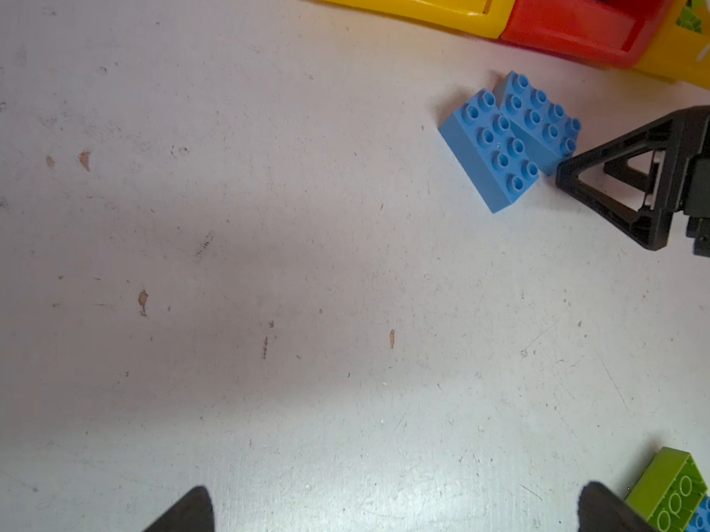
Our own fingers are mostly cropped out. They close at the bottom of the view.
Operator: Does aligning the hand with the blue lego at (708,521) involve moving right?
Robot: yes
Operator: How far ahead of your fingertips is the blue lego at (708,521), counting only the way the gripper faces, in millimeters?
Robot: Around 106 millimeters forward.
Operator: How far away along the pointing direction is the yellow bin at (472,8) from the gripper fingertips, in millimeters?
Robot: The yellow bin at (472,8): 200 millimeters.
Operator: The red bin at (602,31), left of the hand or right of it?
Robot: For the red bin at (602,31), it's right.
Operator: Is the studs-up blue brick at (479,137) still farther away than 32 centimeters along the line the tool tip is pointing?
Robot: no
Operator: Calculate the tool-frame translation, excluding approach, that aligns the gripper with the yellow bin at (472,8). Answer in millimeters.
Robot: The sideways and vertical offset from the gripper's axis to the yellow bin at (472,8) is 48 millimeters to the right and 136 millimeters up.
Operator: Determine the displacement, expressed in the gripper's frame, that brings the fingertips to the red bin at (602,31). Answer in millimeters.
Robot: The fingertips will meet the red bin at (602,31) after a gripper-frame move of 144 millimeters to the right, 130 millimeters up and 235 millimeters forward.
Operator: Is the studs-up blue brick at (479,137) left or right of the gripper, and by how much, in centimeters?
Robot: Roughly 5.5 centimeters to the right for the studs-up blue brick at (479,137).
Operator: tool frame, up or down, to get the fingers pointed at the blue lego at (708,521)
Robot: In the gripper's frame, the vertical direction toward the blue lego at (708,521) is down.
